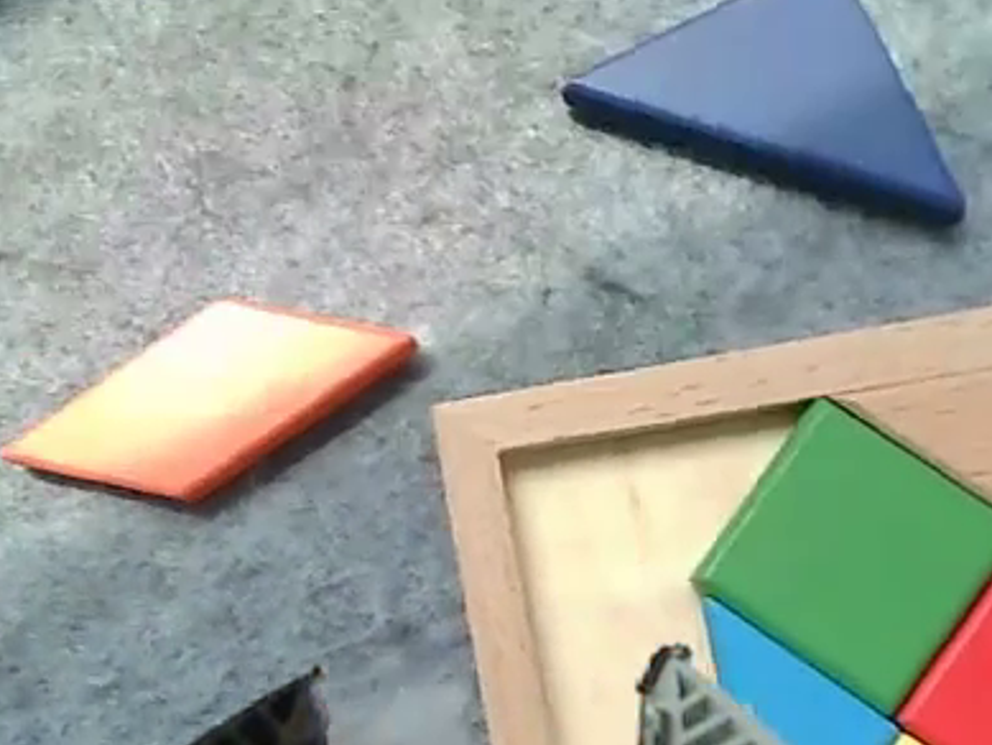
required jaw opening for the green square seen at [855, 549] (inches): 1.4
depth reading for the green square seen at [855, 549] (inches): 6.9
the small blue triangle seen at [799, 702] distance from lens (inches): 6.9
